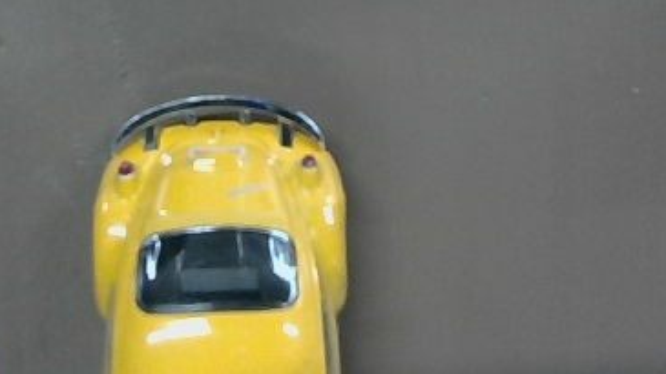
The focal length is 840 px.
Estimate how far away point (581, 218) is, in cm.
18.1
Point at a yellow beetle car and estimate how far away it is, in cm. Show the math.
Location: (219, 232)
Endpoints: (109, 326), (335, 323)
Size in the image = √((335 − 109)² + (326 − 323)²) = 226 px
Actual size ≈ 4.0 cm
Depth = focal length × actual size ÷ size in the image = 840 × 4.0 ÷ 226 = 14.9 cm
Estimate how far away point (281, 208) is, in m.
0.150
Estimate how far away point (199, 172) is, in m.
0.153
